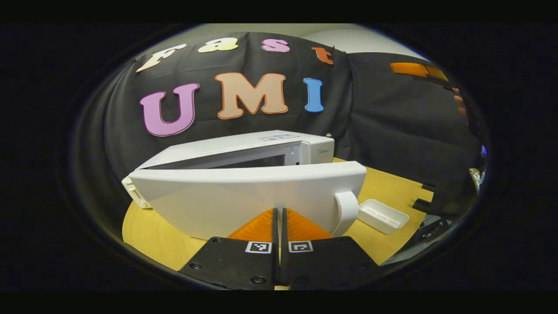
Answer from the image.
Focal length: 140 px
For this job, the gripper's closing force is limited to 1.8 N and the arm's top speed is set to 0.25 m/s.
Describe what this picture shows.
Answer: A wide-angle view past a gripper with orange fingers shows a white microwave-like appliance with its door partly open on a light wooden table, with a small white tray beside it and colourful letters spelling "Fast UMI" on a black cloth behind.
Of the point at (315,87) and the small white tray near (384,216), which lies nearer to the camera?
Answer: The small white tray near (384,216).
Give me the range from the camera to the door handle near (346,209).
Answer: 12.6 cm.
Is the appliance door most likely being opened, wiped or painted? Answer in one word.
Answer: Opened
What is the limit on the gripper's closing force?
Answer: The gripper's closing force is limited to 1.8 N.
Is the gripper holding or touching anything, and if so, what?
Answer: The gripper doesn't appear to be holding anything, though its fingers are close to the white door and may be touching it.
The small white tray near (384,216) is how far from the door handle near (346,209)?
Answer: 28.4 cm.
